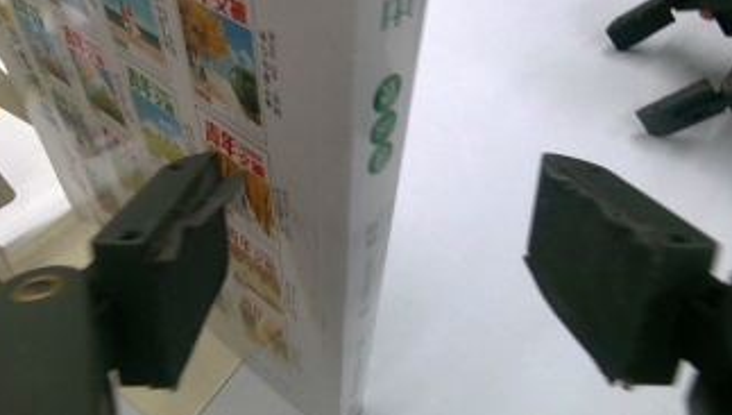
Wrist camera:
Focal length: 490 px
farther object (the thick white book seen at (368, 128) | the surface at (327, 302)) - the surface at (327, 302)
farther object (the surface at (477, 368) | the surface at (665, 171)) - the surface at (665, 171)
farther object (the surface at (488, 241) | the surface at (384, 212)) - the surface at (488, 241)
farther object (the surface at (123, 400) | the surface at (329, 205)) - the surface at (123, 400)
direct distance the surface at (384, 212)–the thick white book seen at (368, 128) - 1.3in
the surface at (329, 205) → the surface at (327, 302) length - 1.4in
